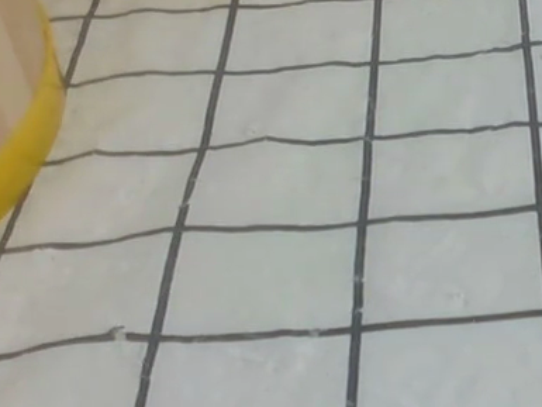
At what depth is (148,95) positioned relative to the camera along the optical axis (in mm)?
411

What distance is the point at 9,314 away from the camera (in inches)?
13.53

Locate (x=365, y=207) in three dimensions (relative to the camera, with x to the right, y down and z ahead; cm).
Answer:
(2.5, 0.1, 34.9)

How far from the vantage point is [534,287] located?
0.313 m

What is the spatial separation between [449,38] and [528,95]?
0.042m

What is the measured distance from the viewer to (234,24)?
0.436 metres

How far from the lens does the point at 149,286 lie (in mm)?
341

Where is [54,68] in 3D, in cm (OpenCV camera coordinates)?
(-6.4, -4.0, 41.6)

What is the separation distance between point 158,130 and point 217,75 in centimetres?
3.0

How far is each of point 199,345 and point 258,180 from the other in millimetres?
63

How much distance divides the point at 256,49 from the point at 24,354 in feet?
0.448

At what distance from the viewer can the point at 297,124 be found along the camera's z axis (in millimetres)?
386

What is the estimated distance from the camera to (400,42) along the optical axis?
0.410m

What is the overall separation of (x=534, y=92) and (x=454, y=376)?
0.378ft

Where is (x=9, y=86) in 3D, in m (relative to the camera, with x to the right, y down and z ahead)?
(-0.069, -0.031, 0.377)

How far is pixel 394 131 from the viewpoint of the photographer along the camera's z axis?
0.374 metres

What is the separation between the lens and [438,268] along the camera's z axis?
32.5 centimetres
